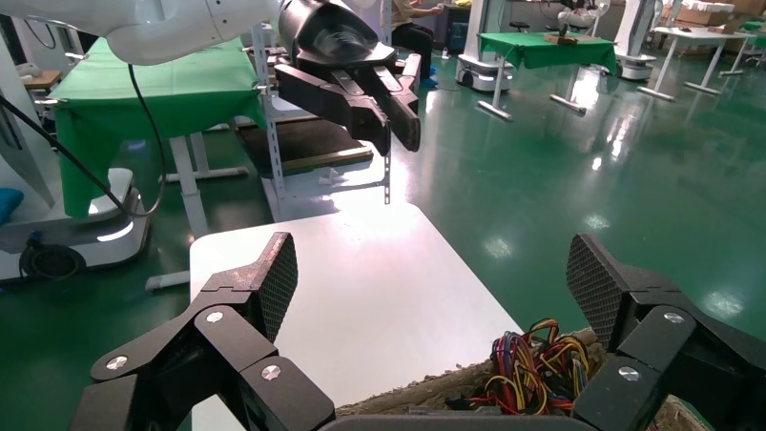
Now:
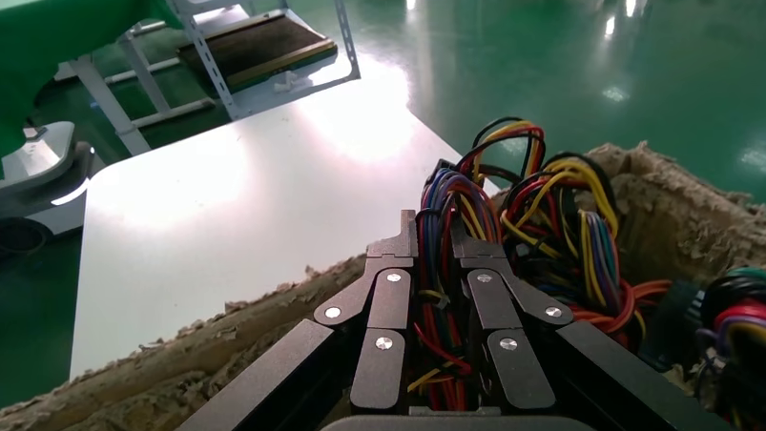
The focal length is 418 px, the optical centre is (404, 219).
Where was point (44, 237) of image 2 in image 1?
[76, 267]
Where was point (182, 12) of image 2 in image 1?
[267, 115]
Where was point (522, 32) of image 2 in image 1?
[522, 161]
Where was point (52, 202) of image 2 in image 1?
[98, 238]
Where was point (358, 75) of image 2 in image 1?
[388, 183]
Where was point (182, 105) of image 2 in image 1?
[220, 168]
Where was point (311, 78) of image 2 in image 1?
[349, 177]
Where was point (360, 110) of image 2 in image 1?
[406, 227]
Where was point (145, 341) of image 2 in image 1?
hidden
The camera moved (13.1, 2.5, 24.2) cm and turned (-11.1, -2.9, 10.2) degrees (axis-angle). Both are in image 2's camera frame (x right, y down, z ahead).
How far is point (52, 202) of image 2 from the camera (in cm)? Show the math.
In image 1: (98, 238)
Lens distortion: small
With the camera's turn undone = (98, 238) rotated by (11.1, 2.9, -10.2) degrees = (131, 208)
Disparity in x = 131 - 52 = 79 px
Pixels from centre = 131 - 404 = -273 px
Depth = (focal length * move right - pixels from centre * move ahead) / disparity = (418 * 13.1 - (-273) * 24.2) / 79 = (5475.8 - (-6606.6)) / 79 = 12082.4 / 79 = 152.9 cm
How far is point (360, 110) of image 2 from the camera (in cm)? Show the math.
In image 1: (406, 227)
Lens distortion: small
With the camera's turn undone = (406, 227) rotated by (11.1, 2.9, -10.2) degrees = (421, 143)
Disparity in x = 421 - 360 = 61 px
Pixels from centre = 421 - 404 = 17 px
Depth = (focal length * move right - pixels from centre * move ahead) / disparity = (418 * 13.1 - 17 * 24.2) / 61 = (5475.8 - 411.4) / 61 = 5064.4 / 61 = 83.0 cm
